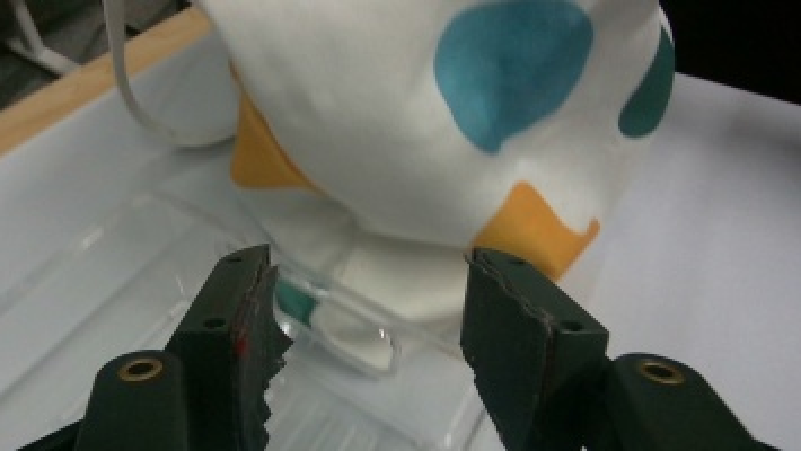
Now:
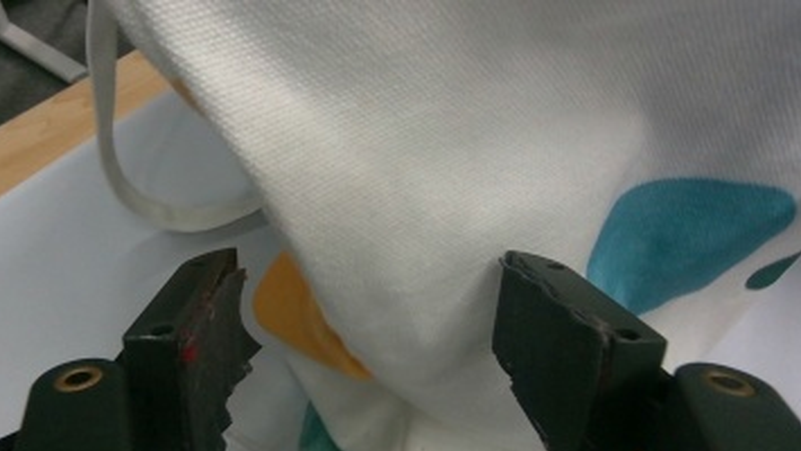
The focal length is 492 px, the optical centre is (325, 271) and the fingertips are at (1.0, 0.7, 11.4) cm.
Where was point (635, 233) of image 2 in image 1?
[481, 52]
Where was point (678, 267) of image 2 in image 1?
[523, 80]
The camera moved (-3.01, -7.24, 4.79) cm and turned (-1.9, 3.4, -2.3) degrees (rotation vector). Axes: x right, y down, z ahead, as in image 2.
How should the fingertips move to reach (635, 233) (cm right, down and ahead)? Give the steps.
In image 1: (481, 52)
Lens distortion: small
Corrected for the turn = (481, 52) rotated by (1.9, -3.4, 2.3) degrees = (460, 42)
Parallax in y = 42 − 233 = -191 px
Pixels from centre = 42 − 271 = -229 px
Depth = (focal length × move down − pixels from centre × move ahead) / parallax = (492 × (-7.24) − (-229) × 4.79) / (-191) = (-3562.08 − (-1096.91)) / (-191) = -2465.17 / (-191) = 12.9 cm
Right of the camera = (x − centre x) × depth / focal length = (635 − 325) × 12.9 / 492 = 8.1 cm
Down from the camera = (y − centre y) × depth / focal length = (233 − 271) × 12.9 / 492 = -1.0 cm
From the fingertips = (right, down, depth) − fingertips = (8.1, -1.0, 12.9) − (1.0, 0.7, 11.4) = (7.1, -1.7, 1.5) cm
Would closing now pinch that exact spot? no
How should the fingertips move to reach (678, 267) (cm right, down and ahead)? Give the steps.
In image 1: (523, 80)
Lens distortion: small
Corrected for the turn = (523, 80) rotated by (1.9, -3.4, 2.3) degrees = (500, 73)
Parallax in y = 73 − 267 = -194 px
Pixels from centre = 73 − 271 = -198 px
Depth = (focal length × move down − pixels from centre × move ahead) / parallax = (492 × (-7.24) − (-198) × 4.79) / (-194) = (-3562.08 − (-948.42)) / (-194) = -2613.66 / (-194) = 13.5 cm
Right of the camera = (x − centre x) × depth / focal length = (678 − 325) × 13.5 / 492 = 9.7 cm
Down from the camera = (y − centre y) × depth / focal length = (267 − 271) × 13.5 / 492 = -0.1 cm
From the fingertips = (right, down, depth) − fingertips = (9.7, -0.1, 13.5) − (1.0, 0.7, 11.4) = (8.7, -0.8, 2.1) cm
Would closing now pinch that exact spot? no
